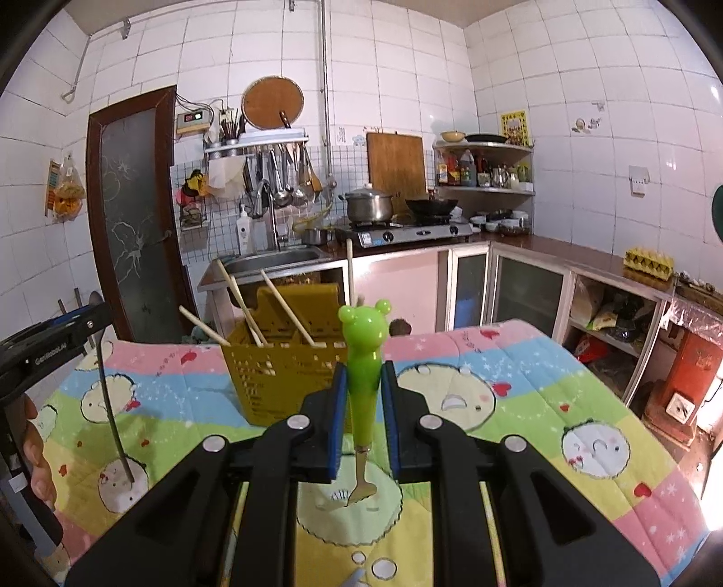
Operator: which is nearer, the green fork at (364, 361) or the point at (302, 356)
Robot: green fork at (364, 361)
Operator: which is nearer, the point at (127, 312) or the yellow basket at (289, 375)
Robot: yellow basket at (289, 375)
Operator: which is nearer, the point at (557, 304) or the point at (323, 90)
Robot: point at (557, 304)
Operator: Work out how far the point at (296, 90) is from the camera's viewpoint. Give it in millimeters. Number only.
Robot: 1311
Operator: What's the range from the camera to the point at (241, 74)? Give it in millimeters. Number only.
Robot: 1155
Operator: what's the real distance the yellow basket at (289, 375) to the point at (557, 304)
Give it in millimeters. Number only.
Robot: 1379
